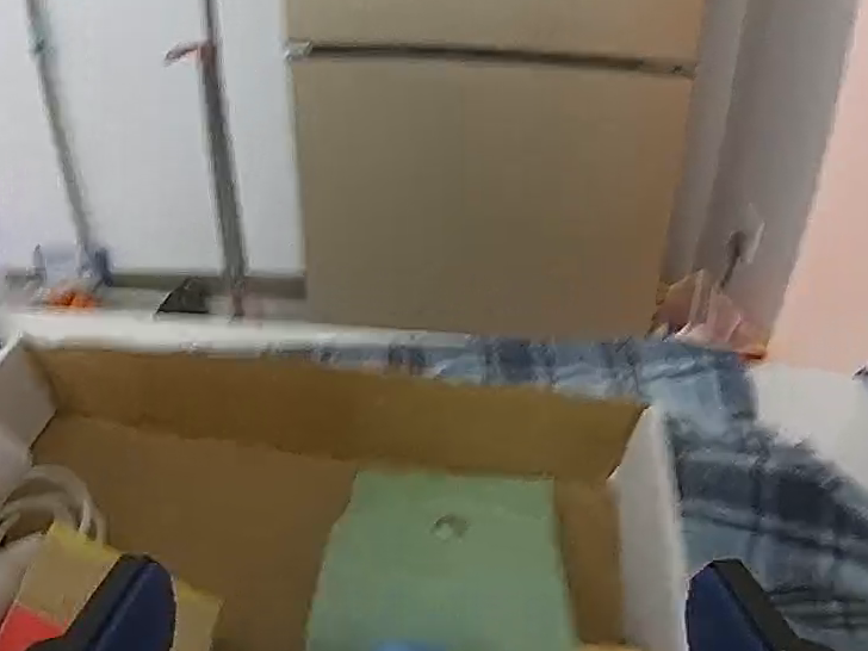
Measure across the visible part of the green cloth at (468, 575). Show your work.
True size: about 7.1 cm
Edges: (320, 565), (566, 582)
Size in pixels = sqrt((566 - 320)^2 + (582 - 565)^2) = 247 px
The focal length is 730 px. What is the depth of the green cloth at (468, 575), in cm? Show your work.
Depth = focal length * true size / size in pixels = 730 * 7.1 / 247 = 21.0 cm
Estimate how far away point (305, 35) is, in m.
0.84
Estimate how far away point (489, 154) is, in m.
0.92
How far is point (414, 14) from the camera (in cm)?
81.6
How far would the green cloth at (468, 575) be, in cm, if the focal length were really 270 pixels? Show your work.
Depth = focal length * true size / size in pixels = 270 * 7.1 / 247 = 7.8 cm
